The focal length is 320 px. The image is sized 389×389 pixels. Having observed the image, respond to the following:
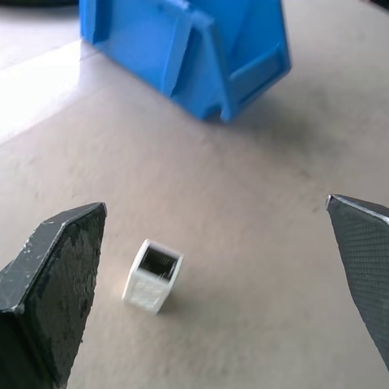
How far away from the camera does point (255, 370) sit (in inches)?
5.93

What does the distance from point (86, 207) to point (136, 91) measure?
0.19 metres

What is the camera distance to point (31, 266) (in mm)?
62

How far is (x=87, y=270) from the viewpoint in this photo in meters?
0.09

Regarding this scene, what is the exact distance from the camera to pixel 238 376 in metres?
0.15

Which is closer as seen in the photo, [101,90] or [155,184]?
[155,184]

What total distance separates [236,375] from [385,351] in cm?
9.0

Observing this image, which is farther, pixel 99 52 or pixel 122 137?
pixel 99 52

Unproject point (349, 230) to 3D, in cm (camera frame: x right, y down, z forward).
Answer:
(4.3, 1.0, 9.0)

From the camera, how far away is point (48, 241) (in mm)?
69

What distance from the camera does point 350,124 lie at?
320 mm

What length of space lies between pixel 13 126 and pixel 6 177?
43mm

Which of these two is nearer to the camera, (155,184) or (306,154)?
(155,184)

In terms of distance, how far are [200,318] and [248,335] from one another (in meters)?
0.03

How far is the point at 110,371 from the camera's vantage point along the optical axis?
13.4cm

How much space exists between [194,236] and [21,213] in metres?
0.10

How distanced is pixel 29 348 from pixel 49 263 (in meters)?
0.02

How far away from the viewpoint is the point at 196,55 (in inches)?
8.33

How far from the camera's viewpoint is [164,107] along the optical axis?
0.838 ft

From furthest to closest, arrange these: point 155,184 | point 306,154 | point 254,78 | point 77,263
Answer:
1. point 306,154
2. point 254,78
3. point 155,184
4. point 77,263

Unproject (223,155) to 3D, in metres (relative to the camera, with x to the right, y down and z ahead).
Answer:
(0.021, -0.029, 0.240)

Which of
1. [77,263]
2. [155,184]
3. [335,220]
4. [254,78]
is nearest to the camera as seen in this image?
[77,263]

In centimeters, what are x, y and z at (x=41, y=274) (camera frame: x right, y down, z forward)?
(-2.9, 1.6, 6.1)
